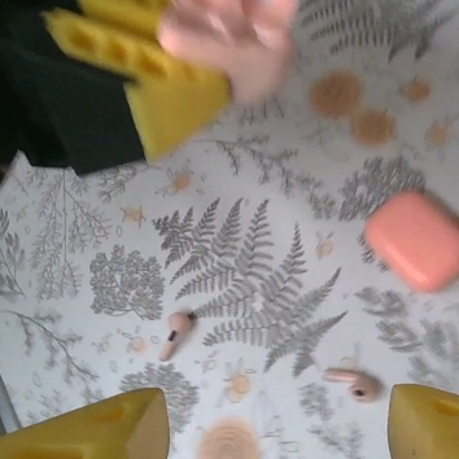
Q1. Compared with the jaws, is the salmon-pink pill-shaped plastic charging case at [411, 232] on the left or the right?
A1. right

Q2. What's the approach distance from the fingertips to the tiny salmon-pink plastic earbud at [364, 388]? Report lengths in cm. Round it. Number only.
A2. 14

Q3. Left or right: which way must the jaws travel to line up with the tiny salmon-pink plastic earbud at [364, 388]?
A3. right

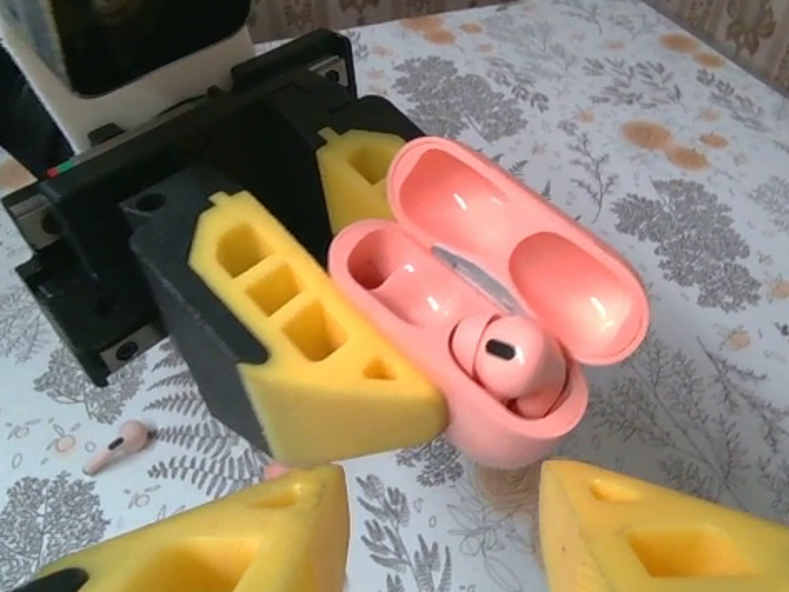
Q4. Compared with the jaws, is the earbud at [519, 362] on the left or the right?
A4. right

Q5. What's the approach distance from the fingertips to the salmon-pink charging case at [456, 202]? Report lengths in cm. Round it. Number only.
A5. 6

